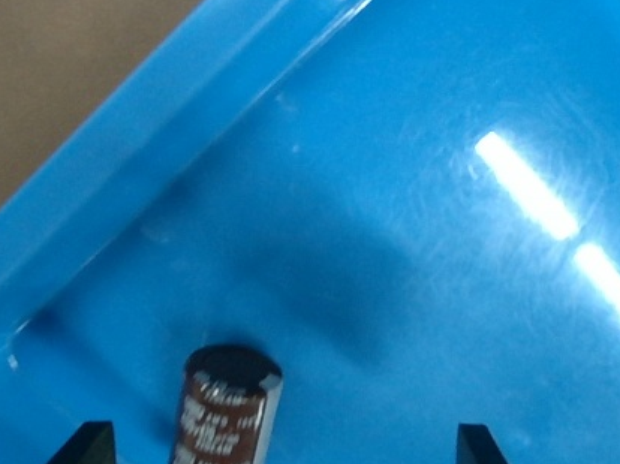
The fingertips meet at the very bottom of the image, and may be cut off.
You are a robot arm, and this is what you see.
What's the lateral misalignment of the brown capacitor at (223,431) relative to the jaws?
17 millimetres left.
